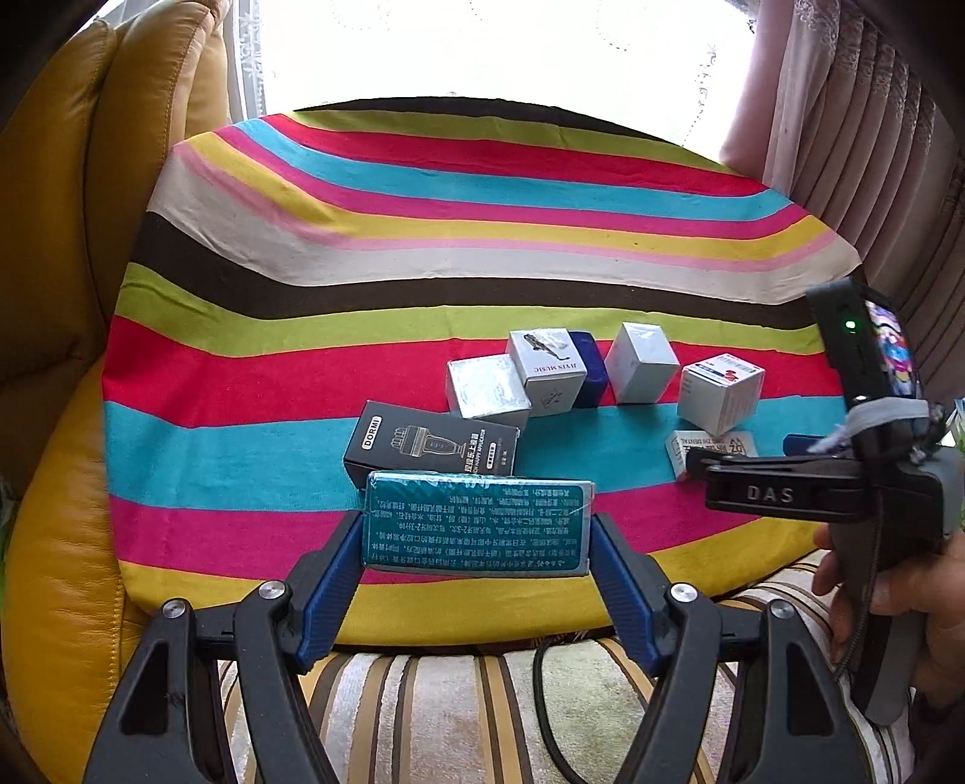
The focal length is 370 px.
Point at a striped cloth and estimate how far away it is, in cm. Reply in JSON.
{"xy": [316, 260], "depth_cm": 32.2}
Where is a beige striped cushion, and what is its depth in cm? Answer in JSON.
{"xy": [407, 719], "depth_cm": 10.5}
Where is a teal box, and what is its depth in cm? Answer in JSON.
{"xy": [427, 523], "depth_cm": 10.3}
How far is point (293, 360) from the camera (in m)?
0.256
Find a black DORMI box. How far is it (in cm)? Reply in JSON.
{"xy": [390, 436], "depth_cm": 18.0}
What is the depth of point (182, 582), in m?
0.154
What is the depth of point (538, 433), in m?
0.234
